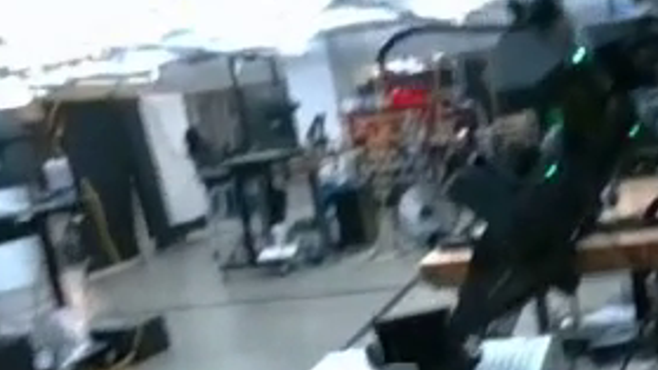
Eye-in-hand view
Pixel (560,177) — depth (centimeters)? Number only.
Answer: 51.6
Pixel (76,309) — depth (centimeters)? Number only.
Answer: 452.6
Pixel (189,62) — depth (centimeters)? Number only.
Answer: 559.1
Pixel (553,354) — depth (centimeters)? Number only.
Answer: 63.8
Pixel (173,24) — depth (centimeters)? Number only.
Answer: 551.0
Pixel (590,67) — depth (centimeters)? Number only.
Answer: 49.4
